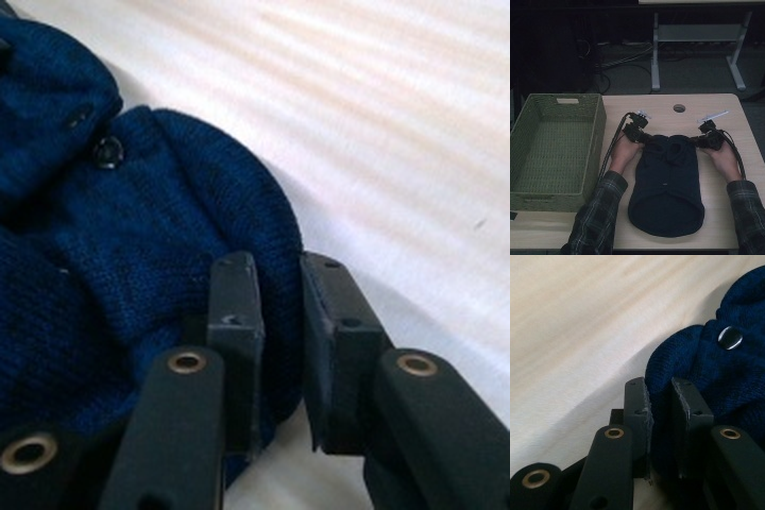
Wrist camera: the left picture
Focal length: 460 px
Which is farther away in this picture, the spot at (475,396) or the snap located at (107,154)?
I think the snap located at (107,154).
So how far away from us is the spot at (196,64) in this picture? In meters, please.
Around 0.16 meters.
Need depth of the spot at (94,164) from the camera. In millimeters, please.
Roughly 120 millimeters.
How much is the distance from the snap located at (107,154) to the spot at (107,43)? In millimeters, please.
Roughly 76 millimeters.
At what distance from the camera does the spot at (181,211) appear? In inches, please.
Roughly 4 inches from the viewpoint.
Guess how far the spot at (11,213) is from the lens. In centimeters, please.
10 centimeters.
